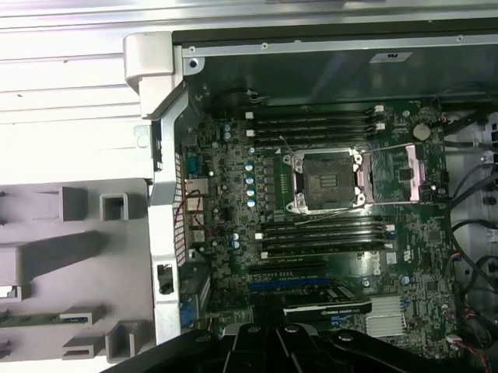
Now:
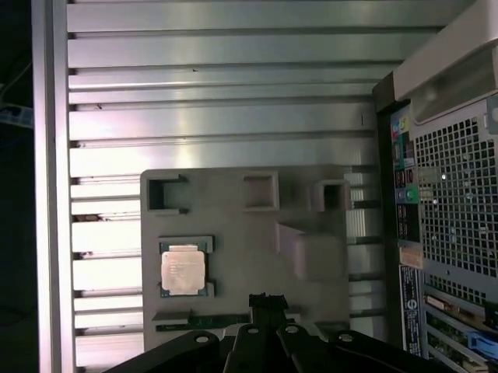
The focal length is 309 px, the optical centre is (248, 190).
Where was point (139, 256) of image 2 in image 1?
out of view
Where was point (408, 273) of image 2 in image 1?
hidden
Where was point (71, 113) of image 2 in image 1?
out of view
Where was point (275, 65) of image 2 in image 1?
[87, 89]
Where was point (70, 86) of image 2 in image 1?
out of view
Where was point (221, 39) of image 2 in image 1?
[38, 67]
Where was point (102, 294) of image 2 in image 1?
out of view
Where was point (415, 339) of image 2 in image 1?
hidden
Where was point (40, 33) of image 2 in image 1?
out of view
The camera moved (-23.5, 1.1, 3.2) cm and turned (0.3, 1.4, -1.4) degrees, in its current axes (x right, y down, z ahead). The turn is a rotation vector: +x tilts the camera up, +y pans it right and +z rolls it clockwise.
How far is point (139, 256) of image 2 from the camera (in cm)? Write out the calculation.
In image 1: out of view, so can't triangulate
Depth by eye ≈ 32.6 cm
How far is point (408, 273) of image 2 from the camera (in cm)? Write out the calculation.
In image 1: hidden, so can't triangulate
Depth by eye ≈ 32.0 cm
